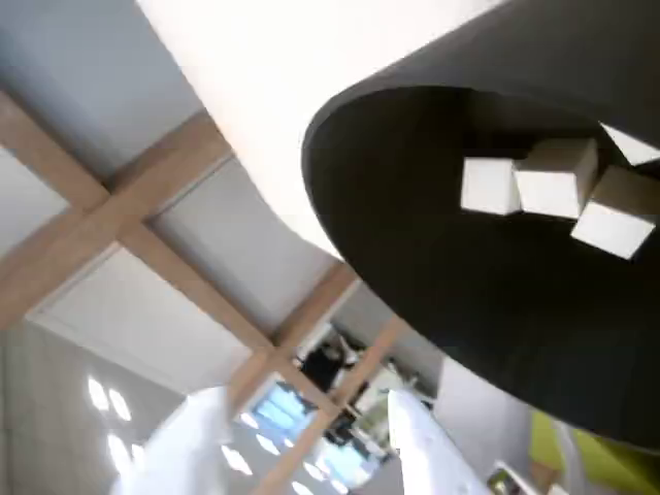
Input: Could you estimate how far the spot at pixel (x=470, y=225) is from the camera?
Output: ~6.2 in.
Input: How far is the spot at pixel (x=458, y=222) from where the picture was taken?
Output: ~6.1 in.
